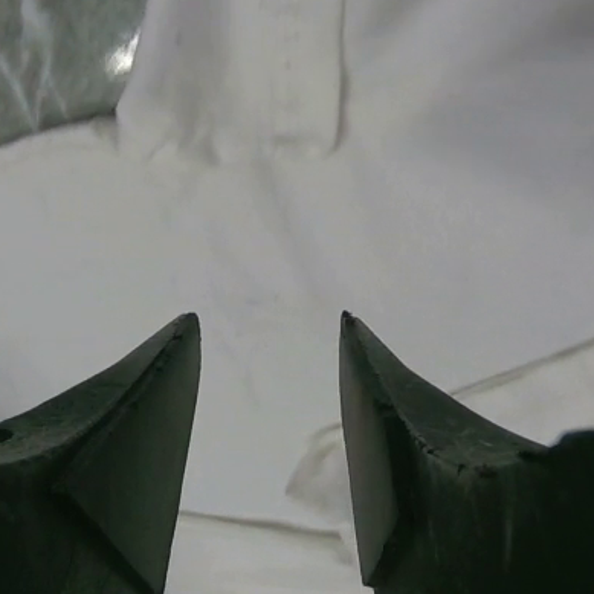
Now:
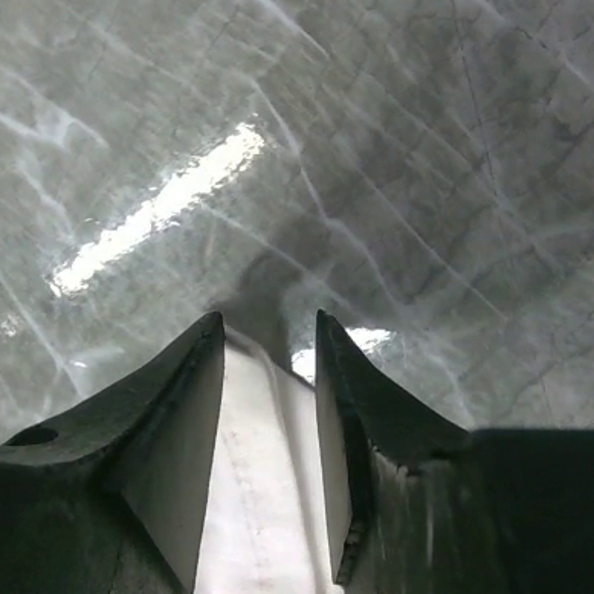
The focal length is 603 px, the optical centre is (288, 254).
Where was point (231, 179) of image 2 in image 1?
out of view
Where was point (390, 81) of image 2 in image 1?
out of view
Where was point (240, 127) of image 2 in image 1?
out of view
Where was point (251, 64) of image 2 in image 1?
out of view
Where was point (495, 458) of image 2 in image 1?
on the gripper
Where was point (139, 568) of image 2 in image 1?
on the gripper
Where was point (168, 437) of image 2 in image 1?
on the gripper
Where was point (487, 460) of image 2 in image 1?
on the gripper
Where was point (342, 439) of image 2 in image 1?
on the gripper
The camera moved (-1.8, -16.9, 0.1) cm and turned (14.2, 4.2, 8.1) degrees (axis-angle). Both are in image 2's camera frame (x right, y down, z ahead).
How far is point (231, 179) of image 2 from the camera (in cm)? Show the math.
Match in image 1: out of view, so can't triangulate
Depth by eye ≈ 14.7 cm
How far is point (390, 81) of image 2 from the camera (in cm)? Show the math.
Match in image 1: out of view, so can't triangulate
Depth by eye ≈ 13.1 cm
